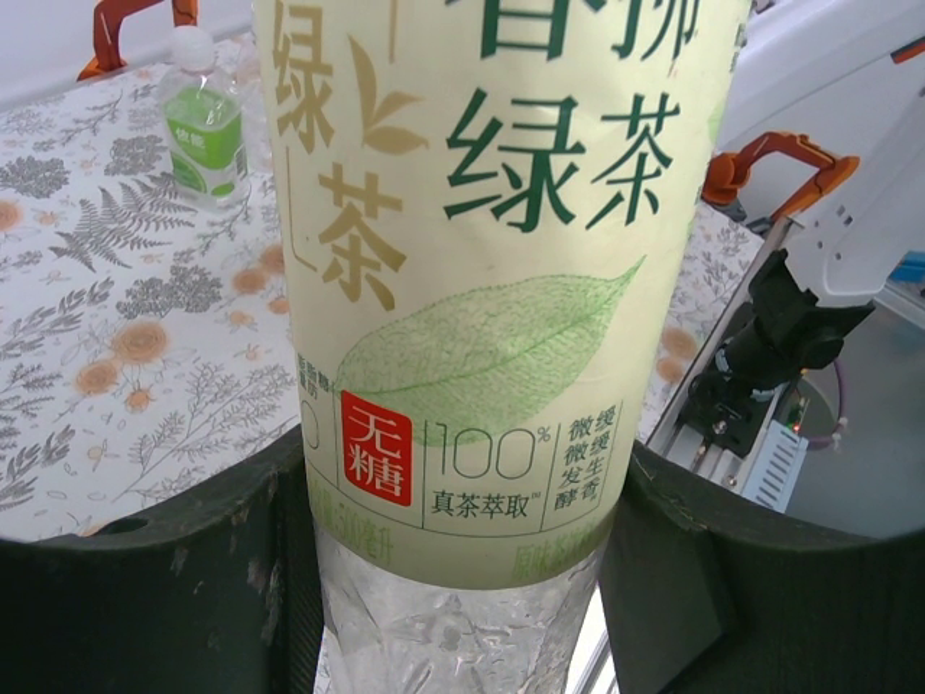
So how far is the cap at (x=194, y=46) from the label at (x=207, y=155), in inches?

Roughly 3.5 in.

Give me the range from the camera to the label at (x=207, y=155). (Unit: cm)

Roughly 50.3 cm.

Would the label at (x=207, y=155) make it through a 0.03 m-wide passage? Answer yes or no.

No.

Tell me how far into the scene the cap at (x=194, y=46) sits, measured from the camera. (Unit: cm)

Roughly 44.6 cm.

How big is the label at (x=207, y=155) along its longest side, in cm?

Roughly 9.7 cm.

